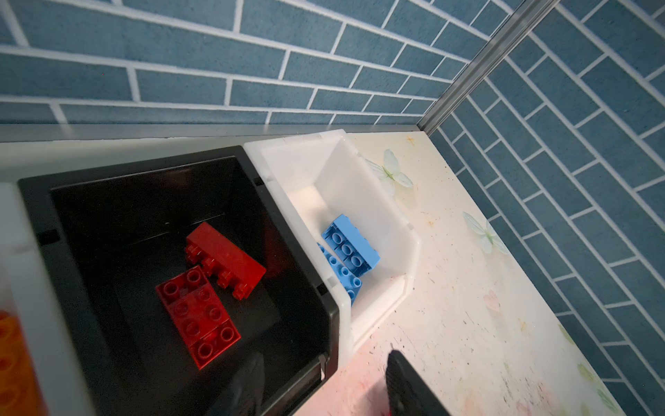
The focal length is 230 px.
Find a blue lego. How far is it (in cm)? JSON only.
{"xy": [343, 236], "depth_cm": 26.0}
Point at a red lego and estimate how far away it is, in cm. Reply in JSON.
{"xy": [211, 250], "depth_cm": 18.4}
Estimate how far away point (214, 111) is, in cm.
29.4
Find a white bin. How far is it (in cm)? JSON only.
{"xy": [319, 181], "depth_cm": 29.9}
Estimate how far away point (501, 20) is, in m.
0.414
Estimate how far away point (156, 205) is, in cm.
17.0
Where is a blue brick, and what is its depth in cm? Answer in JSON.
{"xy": [93, 85], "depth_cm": 21.4}
